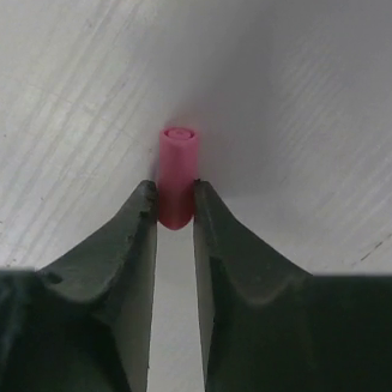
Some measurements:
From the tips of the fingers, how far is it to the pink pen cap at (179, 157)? 1.4 cm
